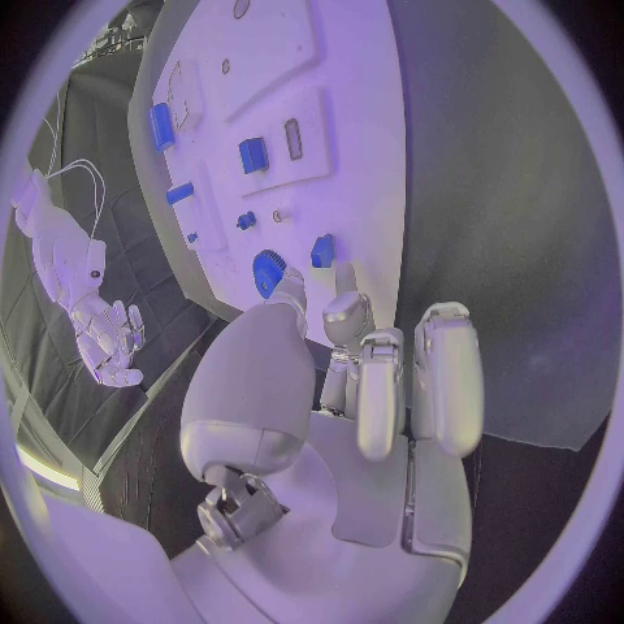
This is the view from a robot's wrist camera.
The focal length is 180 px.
How far does the camera sit from the surface at [193, 141]? Measure in m. Answer: I'd say 0.155 m.
Which is nearest the camera out of the surface at [232, 221] and the surface at [295, 220]? Answer: The surface at [295, 220], by the look of it.
If I'm looking through this camera, how far away is the surface at [369, 131]? Measure in m. Answer: About 0.083 m from the camera.
Which one's further back, the surface at [212, 271] or the surface at [265, 164]? Answer: My answer is the surface at [212, 271].
Checking: how far is the surface at [320, 259] from my camera right now? Measure in m. Answer: Approximately 0.130 m.
If you measured straight from the surface at [320, 259] to the surface at [232, 221] with a ruler, what would you get? Measure in m. Answer: About 0.142 m apart.
